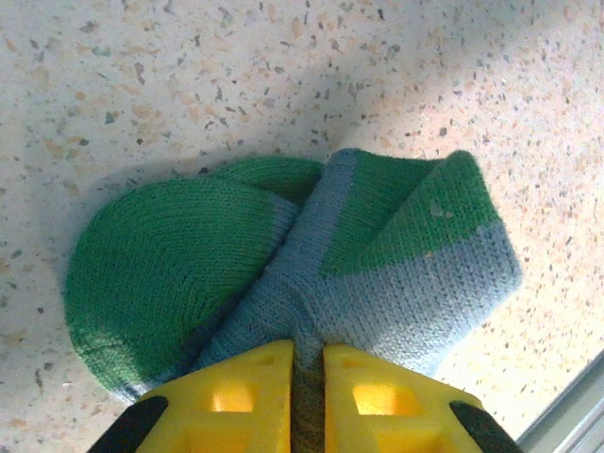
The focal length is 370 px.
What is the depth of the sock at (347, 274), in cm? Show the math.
Physical span ≈ 4.8 cm
Edge pixels: (291, 230), (445, 353)
Apparent span = √((445 - 291)² + (353 - 230)²) = 197 px
Distance from the camera = focal length × physical span / apparent span = 370 × 4.8 / 197 = 9.0 cm
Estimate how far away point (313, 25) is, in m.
0.109
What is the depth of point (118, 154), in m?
0.095
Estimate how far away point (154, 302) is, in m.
0.093
